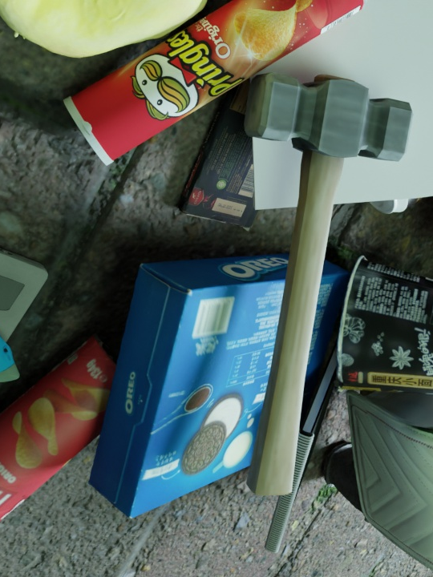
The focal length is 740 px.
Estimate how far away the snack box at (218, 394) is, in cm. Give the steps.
Edges: (195, 259), (134, 518)
Real size ≈ 23.4 cm
Size in the image = √((195 − 134)² + (518 − 259)²) = 266 px
Distance = focal length × real size / size in the image = 740 × 23.4 / 266 = 65.1 cm
